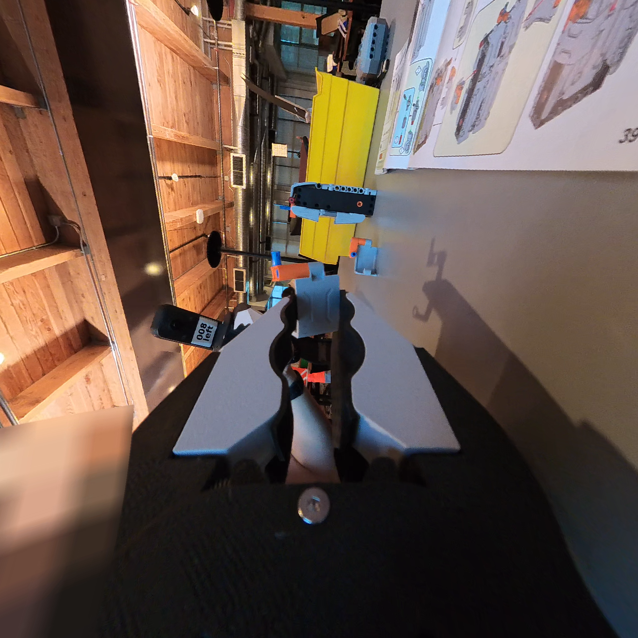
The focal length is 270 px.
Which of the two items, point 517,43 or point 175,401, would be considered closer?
point 175,401

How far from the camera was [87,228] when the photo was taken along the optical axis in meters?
2.75

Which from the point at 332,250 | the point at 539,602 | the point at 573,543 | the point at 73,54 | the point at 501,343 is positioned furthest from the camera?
the point at 73,54

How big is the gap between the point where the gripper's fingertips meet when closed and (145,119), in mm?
3164

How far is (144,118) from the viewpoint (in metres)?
2.33

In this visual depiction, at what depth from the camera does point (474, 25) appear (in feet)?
0.43

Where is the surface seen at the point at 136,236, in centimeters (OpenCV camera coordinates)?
(-192.1, -86.9, 281.6)

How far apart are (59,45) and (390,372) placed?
3581mm

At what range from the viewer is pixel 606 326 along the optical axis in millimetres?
64

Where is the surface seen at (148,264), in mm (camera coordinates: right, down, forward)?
(-1897, -610, 2970)

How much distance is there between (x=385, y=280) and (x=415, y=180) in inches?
3.45

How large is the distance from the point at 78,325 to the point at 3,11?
2717 mm

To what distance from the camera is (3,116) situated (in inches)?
87.16

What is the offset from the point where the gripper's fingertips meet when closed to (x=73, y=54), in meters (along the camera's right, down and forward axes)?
(-1.938, -2.076, 1.960)

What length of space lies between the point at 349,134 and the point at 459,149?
1.225 ft

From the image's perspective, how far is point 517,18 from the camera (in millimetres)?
105

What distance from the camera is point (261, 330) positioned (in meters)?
0.10

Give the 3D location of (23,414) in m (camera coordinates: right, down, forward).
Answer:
(-2.674, 0.860, 2.419)

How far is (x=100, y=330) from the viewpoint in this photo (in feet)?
11.07

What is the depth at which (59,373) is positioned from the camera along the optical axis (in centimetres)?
290.5

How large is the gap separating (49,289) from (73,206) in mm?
898

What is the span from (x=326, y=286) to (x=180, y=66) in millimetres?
6723

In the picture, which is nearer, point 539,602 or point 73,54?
point 539,602

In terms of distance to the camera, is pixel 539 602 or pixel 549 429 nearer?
pixel 539 602

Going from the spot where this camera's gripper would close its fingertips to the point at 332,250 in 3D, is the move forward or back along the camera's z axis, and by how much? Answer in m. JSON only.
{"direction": "forward", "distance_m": 0.372}

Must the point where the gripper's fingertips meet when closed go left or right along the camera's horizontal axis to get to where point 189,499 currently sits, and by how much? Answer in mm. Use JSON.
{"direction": "left", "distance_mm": 23}

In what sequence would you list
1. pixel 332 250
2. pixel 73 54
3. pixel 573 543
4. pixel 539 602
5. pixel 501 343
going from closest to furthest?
1. pixel 539 602
2. pixel 573 543
3. pixel 501 343
4. pixel 332 250
5. pixel 73 54
